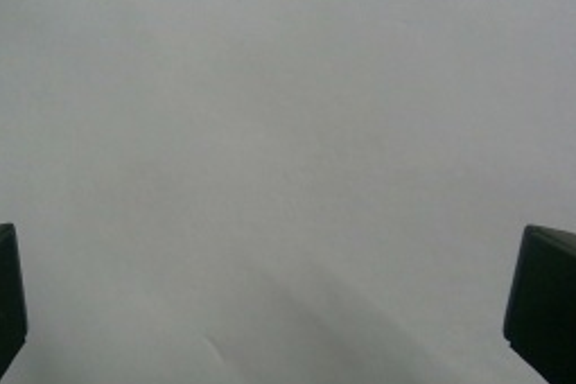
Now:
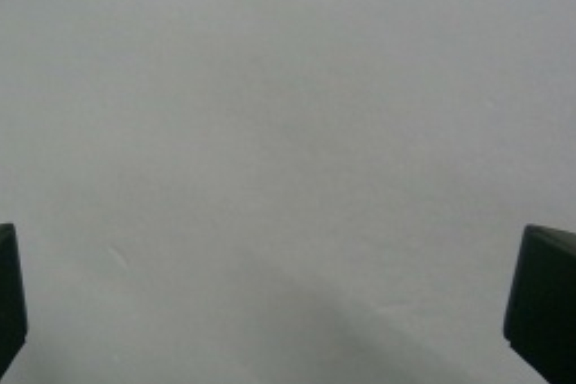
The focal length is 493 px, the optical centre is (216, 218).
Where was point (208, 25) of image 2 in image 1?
[324, 92]
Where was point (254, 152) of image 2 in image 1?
[368, 245]
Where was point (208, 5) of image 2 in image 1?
[324, 68]
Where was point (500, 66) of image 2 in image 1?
out of view
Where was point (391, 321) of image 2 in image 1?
out of view
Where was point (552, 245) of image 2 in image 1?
on the gripper
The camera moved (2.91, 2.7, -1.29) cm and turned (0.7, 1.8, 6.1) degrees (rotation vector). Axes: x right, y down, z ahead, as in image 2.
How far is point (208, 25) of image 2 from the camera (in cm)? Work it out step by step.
In image 1: (324, 92)
Lens distortion: small
With the camera's turn undone = (324, 92) rotated by (-0.7, -1.8, -6.1) degrees = (294, 89)
Parallax in x = 294 - 208 = 86 px
Pixels from centre = 294 - 216 = 78 px
Depth = (focal length * move right - pixels from centre * move ahead) / parallax = (493 * 2.91 - 78 * (-1.29)) / 86 = (1434.63 - (-100.62)) / 86 = 1535.25 / 86 = 17.9 cm
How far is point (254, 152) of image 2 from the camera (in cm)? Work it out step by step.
In image 1: (368, 245)
Lens distortion: small
With the camera's turn undone = (368, 245) rotated by (-0.7, -1.8, -6.1) degrees = (354, 235)
Parallax in x = 354 - 254 = 100 px
Pixels from centre = 354 - 216 = 138 px
Depth = (focal length * move right - pixels from centre * move ahead) / parallax = (493 * 2.91 - 138 * (-1.29)) / 100 = (1434.63 - (-178.02)) / 100 = 1612.65 / 100 = 16.1 cm
